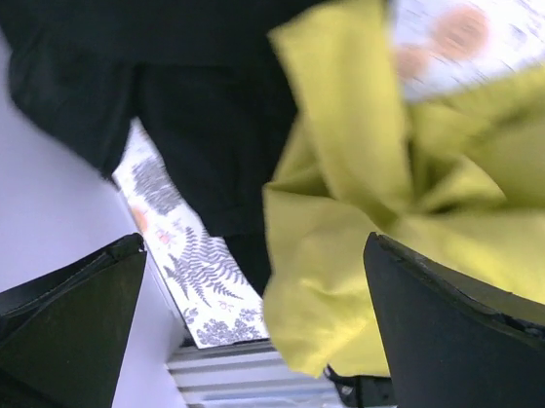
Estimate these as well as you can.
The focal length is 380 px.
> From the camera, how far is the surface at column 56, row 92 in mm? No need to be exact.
356
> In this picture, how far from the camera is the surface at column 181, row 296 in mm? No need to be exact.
441
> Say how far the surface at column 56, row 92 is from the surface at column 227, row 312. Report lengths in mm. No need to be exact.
287
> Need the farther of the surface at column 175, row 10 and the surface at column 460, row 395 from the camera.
surface at column 175, row 10
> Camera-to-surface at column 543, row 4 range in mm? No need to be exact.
263
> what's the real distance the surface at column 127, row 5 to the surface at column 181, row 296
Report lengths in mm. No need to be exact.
303
